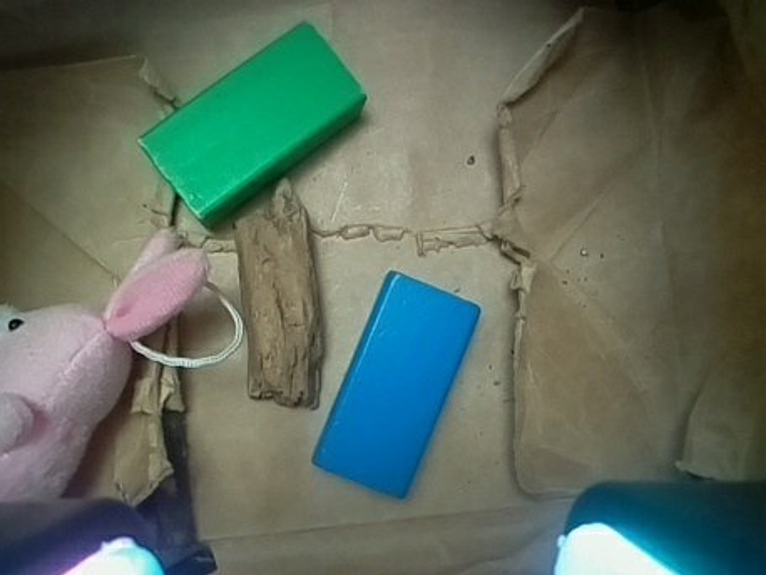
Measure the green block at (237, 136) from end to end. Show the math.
Physical size ≈ 5.9 cm
Endpoints: (173, 184), (340, 61)
Apparent size = √((340 − 173)² + (184 − 61)²) = 207 px
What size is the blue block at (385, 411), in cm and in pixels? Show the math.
Physical size ≈ 6.0 cm
Endpoints: (357, 482), (435, 289)
Apparent size = √((435 − 357)² + (482 − 289)²) = 208 px
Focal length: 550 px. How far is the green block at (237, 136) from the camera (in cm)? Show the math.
Depth = focal length × physical size ÷ apparent size = 550 × 5.9 ÷ 207 = 15.7 cm
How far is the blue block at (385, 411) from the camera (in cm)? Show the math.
Depth = focal length × physical size ÷ apparent size = 550 × 6.0 ÷ 208 = 15.9 cm
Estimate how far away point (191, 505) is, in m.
0.170
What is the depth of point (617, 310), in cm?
17.2
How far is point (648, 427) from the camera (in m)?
0.169
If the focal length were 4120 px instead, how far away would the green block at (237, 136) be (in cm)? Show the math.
Depth = focal length × physical size ÷ apparent size = 4120 × 5.9 ÷ 207 = 117.4 cm
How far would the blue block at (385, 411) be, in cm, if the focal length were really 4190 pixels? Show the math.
Depth = focal length × physical size ÷ apparent size = 4190 × 6.0 ÷ 208 = 120.9 cm
